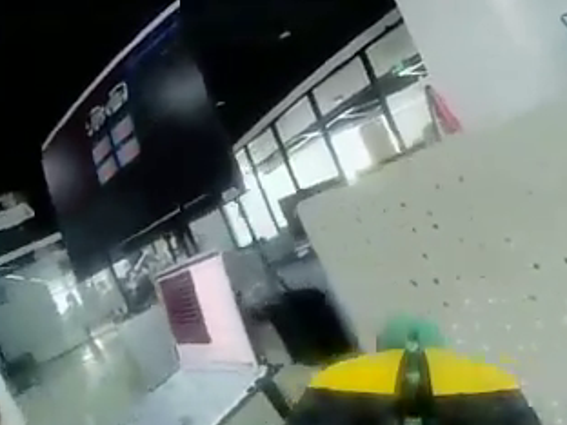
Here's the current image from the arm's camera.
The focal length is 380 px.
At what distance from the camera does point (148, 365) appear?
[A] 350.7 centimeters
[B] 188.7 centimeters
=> A
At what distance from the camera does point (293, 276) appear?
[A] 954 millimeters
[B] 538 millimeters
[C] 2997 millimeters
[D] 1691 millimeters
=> C
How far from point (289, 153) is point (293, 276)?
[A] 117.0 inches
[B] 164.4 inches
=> A
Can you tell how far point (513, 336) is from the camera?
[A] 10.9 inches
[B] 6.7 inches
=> A
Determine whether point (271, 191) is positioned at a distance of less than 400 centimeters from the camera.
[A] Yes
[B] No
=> B
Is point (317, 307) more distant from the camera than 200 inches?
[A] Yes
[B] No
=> B
